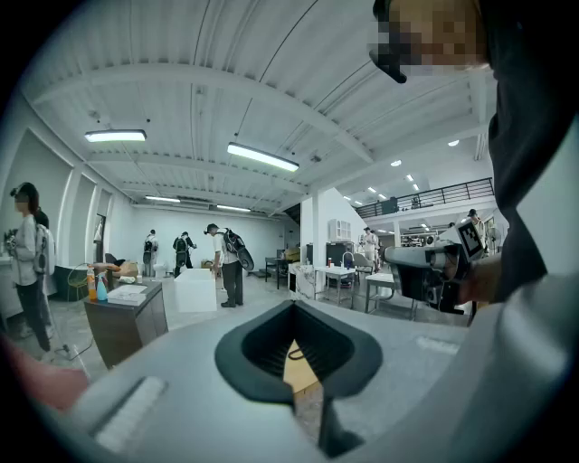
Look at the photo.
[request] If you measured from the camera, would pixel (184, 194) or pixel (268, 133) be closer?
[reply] Pixel (268, 133).
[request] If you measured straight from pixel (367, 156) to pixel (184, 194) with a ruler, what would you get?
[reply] 4.80 meters.
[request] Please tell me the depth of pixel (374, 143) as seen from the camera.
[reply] 1.79 meters.
